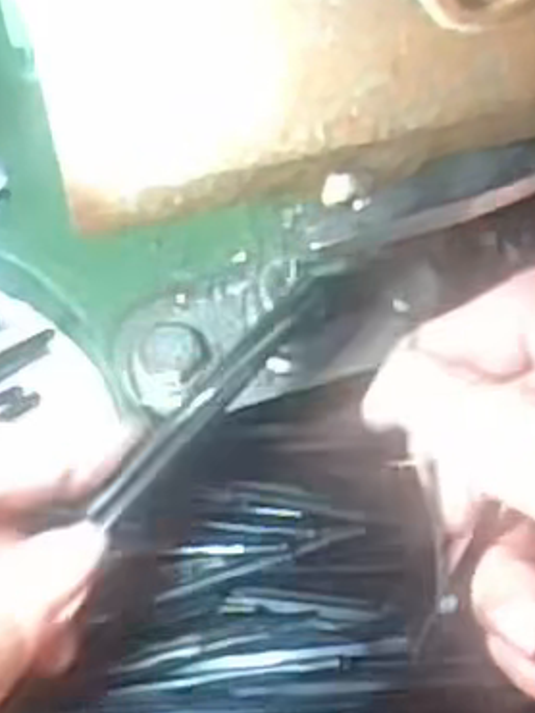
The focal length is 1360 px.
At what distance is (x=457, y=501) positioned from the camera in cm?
27.8

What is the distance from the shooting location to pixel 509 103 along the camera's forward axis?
0.209 m

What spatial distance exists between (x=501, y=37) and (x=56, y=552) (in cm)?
13.8

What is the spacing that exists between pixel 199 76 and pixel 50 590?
4.89 inches

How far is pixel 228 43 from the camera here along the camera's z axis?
0.177 meters

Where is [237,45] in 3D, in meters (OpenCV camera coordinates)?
(-0.004, -0.040, 0.178)

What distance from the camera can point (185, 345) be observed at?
0.324 metres

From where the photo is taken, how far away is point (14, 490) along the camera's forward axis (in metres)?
0.268

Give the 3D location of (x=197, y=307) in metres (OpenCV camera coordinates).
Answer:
(-0.018, -0.012, 0.341)

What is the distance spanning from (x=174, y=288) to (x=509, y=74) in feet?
0.538

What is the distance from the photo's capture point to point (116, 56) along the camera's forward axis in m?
0.178

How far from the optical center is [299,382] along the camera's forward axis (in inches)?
12.87

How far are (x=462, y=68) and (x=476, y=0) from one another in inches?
0.60

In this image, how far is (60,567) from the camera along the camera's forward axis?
27.1 centimetres

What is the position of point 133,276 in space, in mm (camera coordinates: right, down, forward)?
(-35, -21, 353)

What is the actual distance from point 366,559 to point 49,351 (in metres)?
0.109

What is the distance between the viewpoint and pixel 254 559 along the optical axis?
32.6 cm

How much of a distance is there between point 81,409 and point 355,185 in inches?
6.60
